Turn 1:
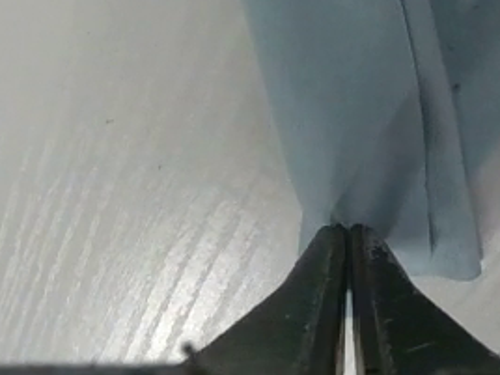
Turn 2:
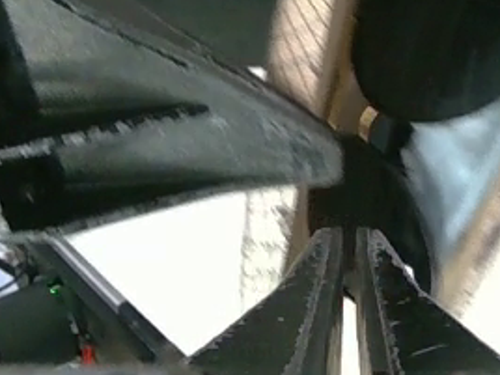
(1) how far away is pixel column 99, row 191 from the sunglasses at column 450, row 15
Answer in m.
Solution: Straight-line distance, the sunglasses at column 450, row 15 to pixel column 99, row 191: 0.099 m.
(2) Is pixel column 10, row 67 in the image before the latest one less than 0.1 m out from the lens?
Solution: Nope.
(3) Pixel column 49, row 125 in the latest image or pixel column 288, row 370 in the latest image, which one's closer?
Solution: Looking at pixel column 288, row 370 in the latest image and pixel column 49, row 125 in the latest image, the camera sits closer to pixel column 288, row 370 in the latest image.
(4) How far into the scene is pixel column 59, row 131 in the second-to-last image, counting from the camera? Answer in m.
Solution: The scene depth at pixel column 59, row 131 in the second-to-last image is 0.175 m.
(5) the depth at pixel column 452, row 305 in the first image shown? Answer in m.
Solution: The distance between the camera and pixel column 452, row 305 in the first image shown comes out to 0.164 m.
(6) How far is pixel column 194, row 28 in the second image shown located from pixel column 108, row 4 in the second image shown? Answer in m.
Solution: Taking depth into account, pixel column 194, row 28 in the second image shown and pixel column 108, row 4 in the second image shown are 0.071 m apart.
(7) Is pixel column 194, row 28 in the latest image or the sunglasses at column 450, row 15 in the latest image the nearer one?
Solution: Looking at pixel column 194, row 28 in the latest image and the sunglasses at column 450, row 15 in the latest image, what sits nearer the lens is the sunglasses at column 450, row 15 in the latest image.
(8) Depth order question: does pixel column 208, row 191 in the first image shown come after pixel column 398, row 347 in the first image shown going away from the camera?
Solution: Yep.
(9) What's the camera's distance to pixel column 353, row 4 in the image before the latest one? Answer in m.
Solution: Along the camera's viewing axis, pixel column 353, row 4 in the image before the latest one is 0.138 m out.
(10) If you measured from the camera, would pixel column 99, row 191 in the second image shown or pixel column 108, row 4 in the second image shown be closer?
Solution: Of pixel column 108, row 4 in the second image shown and pixel column 99, row 191 in the second image shown, the one nearer the lens is pixel column 108, row 4 in the second image shown.
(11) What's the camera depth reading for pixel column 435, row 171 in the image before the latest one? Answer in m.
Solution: The range from the camera to pixel column 435, row 171 in the image before the latest one is 0.148 m.
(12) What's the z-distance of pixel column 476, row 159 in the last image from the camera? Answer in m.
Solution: The depth of pixel column 476, row 159 in the last image is 0.192 m.
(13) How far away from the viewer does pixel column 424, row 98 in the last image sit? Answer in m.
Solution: The z-distance from the camera to pixel column 424, row 98 in the last image is 0.185 m.
